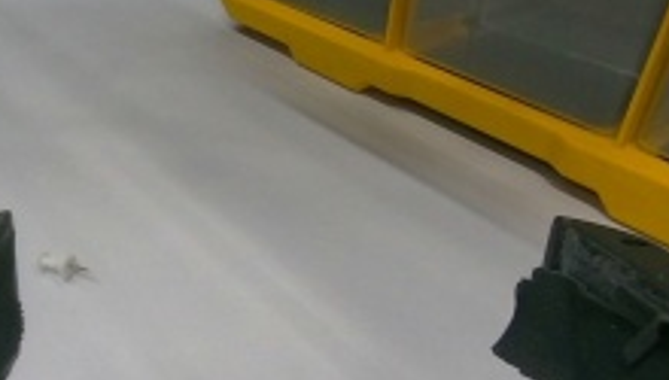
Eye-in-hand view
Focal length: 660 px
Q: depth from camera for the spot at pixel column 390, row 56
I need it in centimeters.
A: 34.8
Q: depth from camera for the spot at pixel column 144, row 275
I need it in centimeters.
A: 23.3
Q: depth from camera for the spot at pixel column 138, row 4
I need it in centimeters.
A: 46.4
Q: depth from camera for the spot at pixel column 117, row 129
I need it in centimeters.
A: 31.7
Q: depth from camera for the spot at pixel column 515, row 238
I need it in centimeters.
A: 26.9
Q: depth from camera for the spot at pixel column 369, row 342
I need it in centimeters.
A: 21.7
